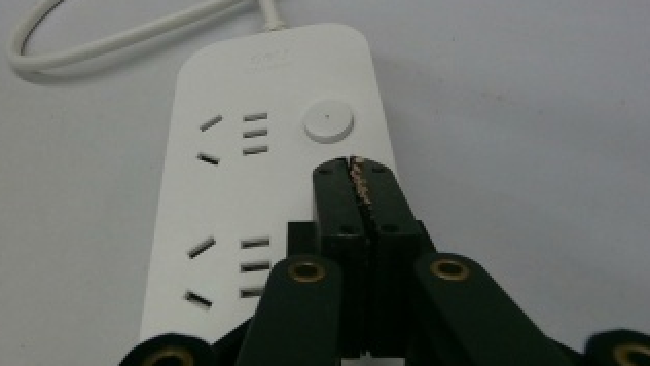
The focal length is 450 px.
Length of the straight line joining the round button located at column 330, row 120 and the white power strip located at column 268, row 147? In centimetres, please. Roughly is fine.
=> Around 2 centimeters.
